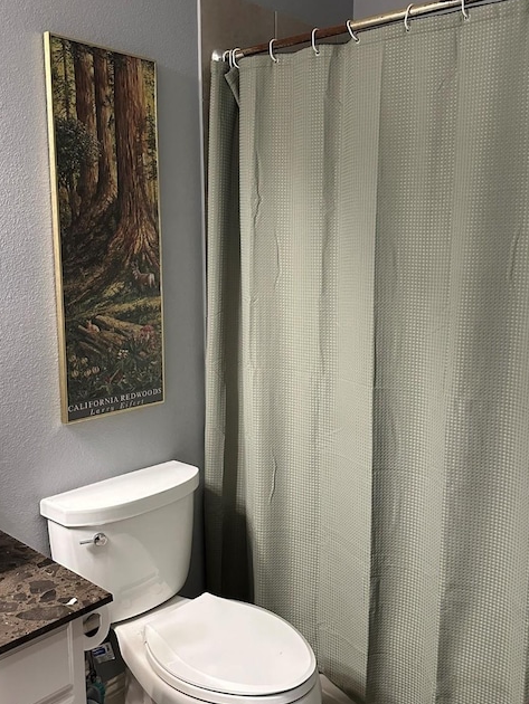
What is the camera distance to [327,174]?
6.04ft

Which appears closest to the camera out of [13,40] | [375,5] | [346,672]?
[13,40]

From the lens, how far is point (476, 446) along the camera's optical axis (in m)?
1.61

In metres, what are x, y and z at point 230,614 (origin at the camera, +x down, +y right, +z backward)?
(0.68, -0.09, -1.80)

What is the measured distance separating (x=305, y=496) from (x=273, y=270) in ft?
2.18

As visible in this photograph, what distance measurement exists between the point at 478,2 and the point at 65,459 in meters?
1.50

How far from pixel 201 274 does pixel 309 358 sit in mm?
456

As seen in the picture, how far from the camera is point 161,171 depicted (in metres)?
1.99

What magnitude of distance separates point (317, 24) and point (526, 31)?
1.13 metres

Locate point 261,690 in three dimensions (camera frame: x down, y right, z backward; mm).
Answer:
(741, -7, -1522)

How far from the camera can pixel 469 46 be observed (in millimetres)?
1516

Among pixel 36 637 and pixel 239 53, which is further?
pixel 239 53

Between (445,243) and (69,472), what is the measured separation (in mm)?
1144

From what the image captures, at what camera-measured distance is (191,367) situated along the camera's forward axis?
216cm

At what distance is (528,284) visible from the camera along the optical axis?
1.49 metres

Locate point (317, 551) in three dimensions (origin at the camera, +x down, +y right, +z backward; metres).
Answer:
(0.58, 0.15, -2.02)

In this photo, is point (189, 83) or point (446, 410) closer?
point (446, 410)

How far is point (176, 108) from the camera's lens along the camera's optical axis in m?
2.01

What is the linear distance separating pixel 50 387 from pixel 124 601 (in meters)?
0.60

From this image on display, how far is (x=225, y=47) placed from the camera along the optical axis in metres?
2.09

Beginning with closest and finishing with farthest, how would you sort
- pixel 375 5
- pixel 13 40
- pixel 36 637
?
pixel 36 637
pixel 13 40
pixel 375 5

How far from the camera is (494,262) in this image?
1.53m

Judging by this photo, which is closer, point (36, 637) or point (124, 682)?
point (36, 637)
